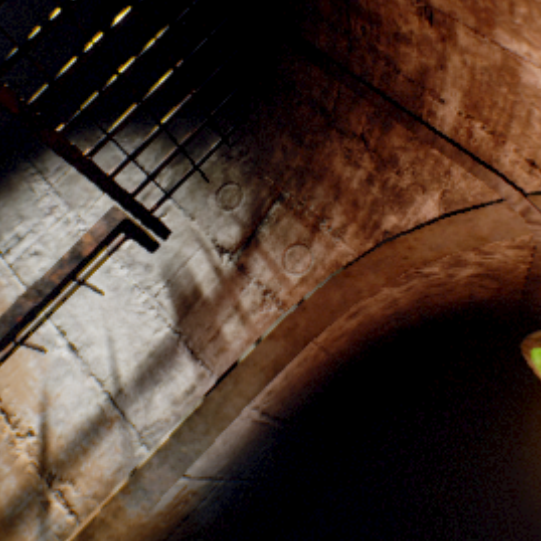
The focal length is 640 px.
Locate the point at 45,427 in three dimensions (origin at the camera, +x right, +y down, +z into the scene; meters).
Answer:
(-0.82, 0.56, 2.47)

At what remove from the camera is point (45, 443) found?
2448 millimetres

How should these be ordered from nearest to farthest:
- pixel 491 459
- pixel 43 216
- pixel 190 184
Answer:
pixel 190 184, pixel 43 216, pixel 491 459

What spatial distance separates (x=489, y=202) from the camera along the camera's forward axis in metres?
1.89

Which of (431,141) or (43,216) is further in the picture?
(43,216)

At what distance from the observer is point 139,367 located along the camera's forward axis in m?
2.43

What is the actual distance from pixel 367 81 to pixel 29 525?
6.24 ft

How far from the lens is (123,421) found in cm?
239

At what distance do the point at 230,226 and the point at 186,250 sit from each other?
7.9 inches

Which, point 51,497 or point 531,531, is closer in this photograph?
point 51,497

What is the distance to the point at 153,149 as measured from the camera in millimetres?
2669

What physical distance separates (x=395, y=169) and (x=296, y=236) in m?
0.46

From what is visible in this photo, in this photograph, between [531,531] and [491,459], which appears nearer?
[491,459]

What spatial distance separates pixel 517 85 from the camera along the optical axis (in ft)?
5.09

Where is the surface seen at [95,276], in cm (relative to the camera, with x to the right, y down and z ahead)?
(-70, 1, 260)

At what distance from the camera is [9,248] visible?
276 cm

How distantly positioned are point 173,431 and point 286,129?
114 centimetres

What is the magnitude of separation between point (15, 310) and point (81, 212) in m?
0.58

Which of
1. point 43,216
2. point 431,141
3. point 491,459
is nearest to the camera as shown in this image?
point 431,141

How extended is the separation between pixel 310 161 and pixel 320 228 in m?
0.24

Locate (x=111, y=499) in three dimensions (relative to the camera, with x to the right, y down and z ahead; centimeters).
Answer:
(-54, 76, 232)

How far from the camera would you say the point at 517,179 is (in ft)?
5.85

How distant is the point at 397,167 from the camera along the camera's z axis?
2.08 meters
